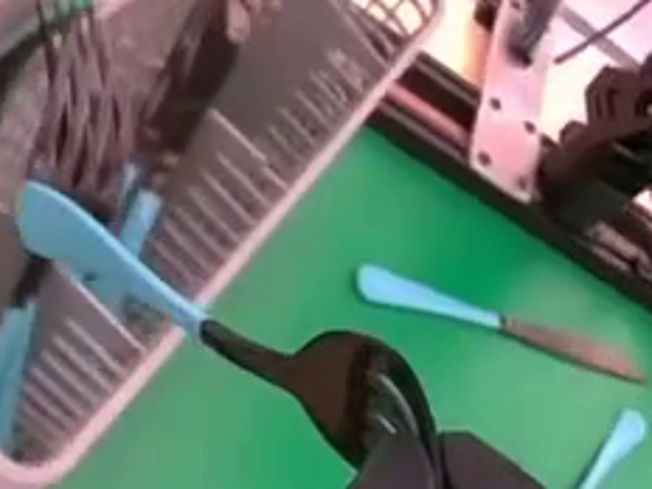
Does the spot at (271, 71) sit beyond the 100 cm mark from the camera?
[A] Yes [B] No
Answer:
B
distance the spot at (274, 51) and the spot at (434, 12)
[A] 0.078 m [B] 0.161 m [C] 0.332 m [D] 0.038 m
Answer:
A
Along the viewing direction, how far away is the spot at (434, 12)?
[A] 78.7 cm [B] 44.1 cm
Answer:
B
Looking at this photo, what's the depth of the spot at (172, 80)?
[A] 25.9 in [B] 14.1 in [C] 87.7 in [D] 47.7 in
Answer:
B
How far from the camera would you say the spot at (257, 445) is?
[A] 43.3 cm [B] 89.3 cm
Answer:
A
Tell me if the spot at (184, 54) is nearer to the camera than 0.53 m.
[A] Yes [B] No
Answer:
A
